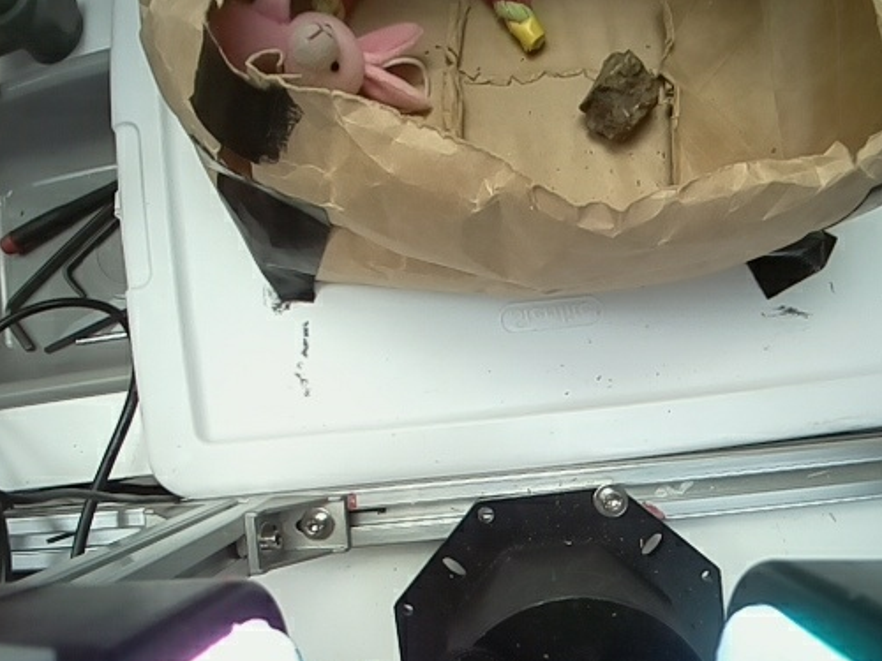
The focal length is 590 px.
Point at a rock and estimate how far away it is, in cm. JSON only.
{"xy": [621, 92], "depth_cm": 25.6}
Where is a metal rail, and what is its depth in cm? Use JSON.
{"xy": [697, 494], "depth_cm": 27.3}
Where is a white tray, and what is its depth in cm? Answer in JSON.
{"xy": [538, 379], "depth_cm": 27.9}
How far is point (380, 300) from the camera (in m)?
0.285
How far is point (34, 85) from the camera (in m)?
0.310
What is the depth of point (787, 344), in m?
0.273
